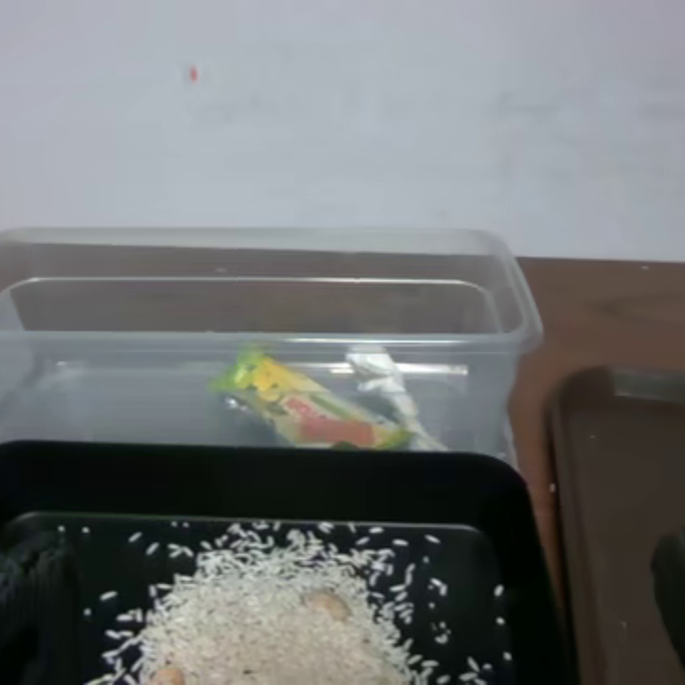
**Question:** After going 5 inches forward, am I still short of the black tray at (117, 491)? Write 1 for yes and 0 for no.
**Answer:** 1

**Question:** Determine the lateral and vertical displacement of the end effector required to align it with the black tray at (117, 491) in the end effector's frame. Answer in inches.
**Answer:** Left: 4.9 inches / down: 5.3 inches

